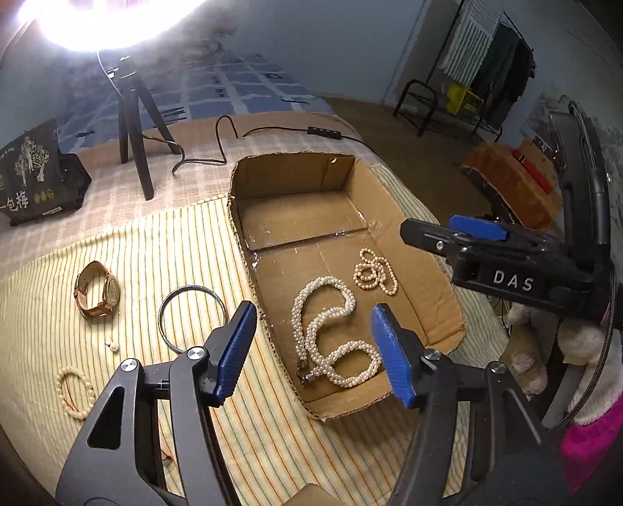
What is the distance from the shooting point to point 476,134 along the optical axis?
2354 millimetres

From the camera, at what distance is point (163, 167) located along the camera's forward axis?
12.44 inches

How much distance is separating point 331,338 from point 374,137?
1.365 metres

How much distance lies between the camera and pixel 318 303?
0.234m

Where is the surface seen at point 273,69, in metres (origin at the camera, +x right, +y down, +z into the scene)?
(-0.166, -0.771, 0.839)

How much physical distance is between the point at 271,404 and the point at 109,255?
24.0cm

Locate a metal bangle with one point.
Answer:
[193,317]

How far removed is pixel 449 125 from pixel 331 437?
110.94 inches

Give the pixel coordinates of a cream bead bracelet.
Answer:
[74,393]

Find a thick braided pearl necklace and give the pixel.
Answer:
[317, 329]

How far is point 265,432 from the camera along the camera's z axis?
155 millimetres

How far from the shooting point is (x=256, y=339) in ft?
0.669

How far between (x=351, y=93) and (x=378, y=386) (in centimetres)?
203.5

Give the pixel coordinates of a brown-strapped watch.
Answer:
(97,294)

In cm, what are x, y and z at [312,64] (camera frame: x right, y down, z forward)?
(0.7, -127.7, 134.7)

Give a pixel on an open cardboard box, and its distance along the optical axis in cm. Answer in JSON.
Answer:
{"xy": [439, 273], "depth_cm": 22.0}

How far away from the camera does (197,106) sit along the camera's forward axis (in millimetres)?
492

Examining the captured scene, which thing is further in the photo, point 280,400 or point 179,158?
point 179,158

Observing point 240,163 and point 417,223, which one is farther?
point 240,163

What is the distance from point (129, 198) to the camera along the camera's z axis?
265 millimetres

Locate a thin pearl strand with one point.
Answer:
[375, 273]

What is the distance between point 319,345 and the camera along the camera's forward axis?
0.206m

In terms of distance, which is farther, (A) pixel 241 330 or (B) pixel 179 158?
(B) pixel 179 158
